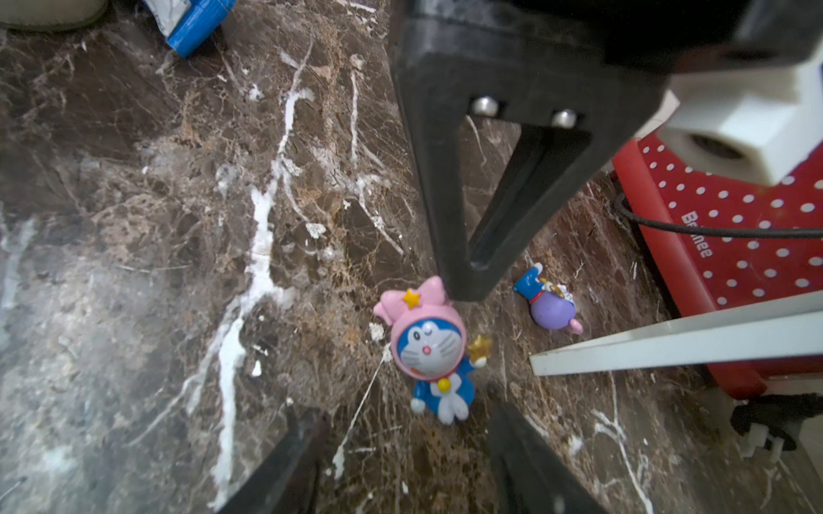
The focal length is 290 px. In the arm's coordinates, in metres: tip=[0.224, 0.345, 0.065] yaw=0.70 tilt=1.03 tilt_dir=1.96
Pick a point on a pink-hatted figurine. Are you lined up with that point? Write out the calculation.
Pink-hatted figurine: at (429, 343)
Spot straight below the gripper: (361, 418)
Gap right in the image ≈ 0.004 m
Gap up in the image ≈ 0.022 m
Image right, in the arm's axes = (cos(yaw), sin(yaw)) = (cos(0.70), sin(0.70)) = (0.765, 0.644)
Image up, in the arm's axes = (-sin(yaw), cos(yaw)) = (-0.644, 0.765)
Move = gap right · image right + gap up · image up = 0.004 · (0.765, 0.644) + 0.022 · (-0.644, 0.765) = (-0.011, 0.019) m
Goal = tip + move = (0.224, 0.345) + (-0.011, 0.019) = (0.213, 0.364) m
Length of the move = √((-0.011)² + 0.019²) = 0.022 m
Lined up (within 0.02 m)? 0.022 ≥ 0.02, so no
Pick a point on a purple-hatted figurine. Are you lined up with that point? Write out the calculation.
Purple-hatted figurine: at (549, 306)
Spot straight below the gripper: (361, 418)
Gap right in the image ≈ 0.117 m
Gap up in the image ≈ 0.063 m
Image right, in the arm's axes = (cos(yaw), sin(yaw)) = (cos(0.70), sin(0.70)) = (0.765, 0.644)
Image up, in the arm's axes = (-sin(yaw), cos(yaw)) = (-0.644, 0.765)
Move = gap right · image right + gap up · image up = 0.117 · (0.765, 0.644) + 0.063 · (-0.644, 0.765) = (0.049, 0.124) m
Goal = tip + move = (0.224, 0.345) + (0.049, 0.124) = (0.273, 0.469) m
Length of the move = √(0.049² + 0.124²) = 0.133 m
Lined up (within 0.02 m)? 0.133 ≥ 0.02, so no
